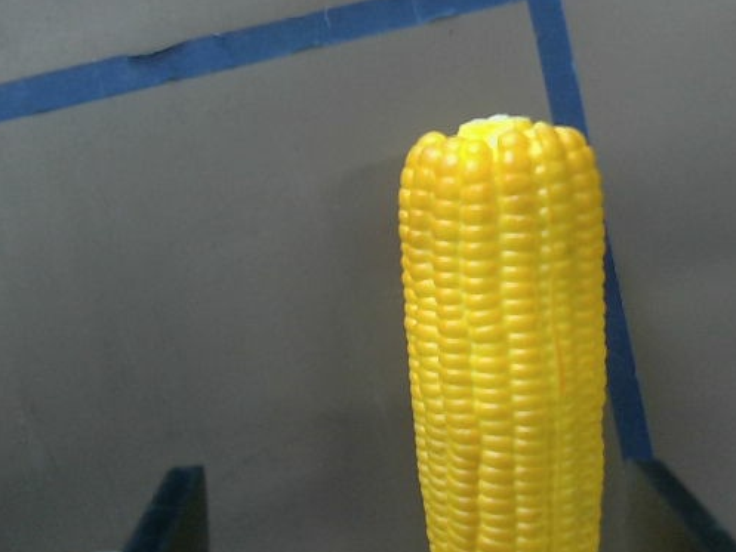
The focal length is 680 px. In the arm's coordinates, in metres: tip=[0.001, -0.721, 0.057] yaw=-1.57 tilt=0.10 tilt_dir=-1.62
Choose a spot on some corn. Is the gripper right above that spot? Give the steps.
Corn: at (498, 197)
Going straight down, the gripper lands at: (382, 408)
Gap right in the image ≈ 0.021 m
Gap up in the image ≈ 0.065 m
Image right, in the arm's axes = (cos(yaw), sin(yaw)) = (cos(-1.57), sin(-1.57)) = (0.001, -1.000)
Image up, in the arm's axes = (-sin(yaw), cos(yaw)) = (1.000, 0.001)
Move = gap right * image right + gap up * image up = 0.021 * (0.001, -1.000) + 0.065 * (1.000, 0.001) = (0.065, -0.021) m
New position = tip + move = (0.001, -0.721) + (0.065, -0.021) = (0.066, -0.742) m
Length of the move = sqrt(0.065^2 + (-0.021)^2) = 0.068 m
Lined up (within 0.02 m)? 0.068 >= 0.02, so no
